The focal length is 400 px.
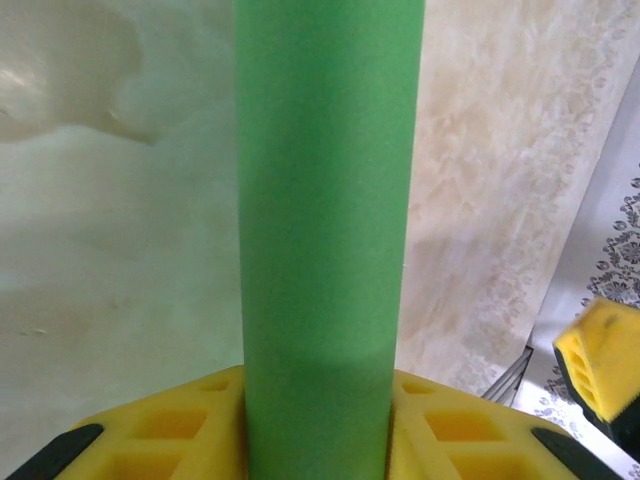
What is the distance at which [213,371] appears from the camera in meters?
0.129

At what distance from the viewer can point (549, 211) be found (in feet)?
1.299

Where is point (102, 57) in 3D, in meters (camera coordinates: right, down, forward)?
(-0.042, -0.037, 0.077)

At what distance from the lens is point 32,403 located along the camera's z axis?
90 millimetres

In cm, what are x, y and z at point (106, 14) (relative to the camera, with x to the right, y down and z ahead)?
(-4.0, -4.4, 7.5)

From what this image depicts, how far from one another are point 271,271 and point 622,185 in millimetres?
624

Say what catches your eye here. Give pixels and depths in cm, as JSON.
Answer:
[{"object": "strip", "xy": [322, 200], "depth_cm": 6.5}]

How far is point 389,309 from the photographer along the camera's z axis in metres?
0.077

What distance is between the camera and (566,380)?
19.9cm

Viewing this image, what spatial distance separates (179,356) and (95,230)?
0.048 m

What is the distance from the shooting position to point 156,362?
0.111 meters

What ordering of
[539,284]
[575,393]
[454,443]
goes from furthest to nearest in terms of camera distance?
[539,284] > [575,393] > [454,443]

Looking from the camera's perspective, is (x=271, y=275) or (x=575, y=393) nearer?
(x=271, y=275)

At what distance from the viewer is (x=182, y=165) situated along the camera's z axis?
0.097 meters

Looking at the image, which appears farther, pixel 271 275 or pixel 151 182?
pixel 151 182

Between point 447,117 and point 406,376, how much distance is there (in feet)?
0.450

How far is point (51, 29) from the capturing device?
0.229ft

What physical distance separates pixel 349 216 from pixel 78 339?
7.2 centimetres
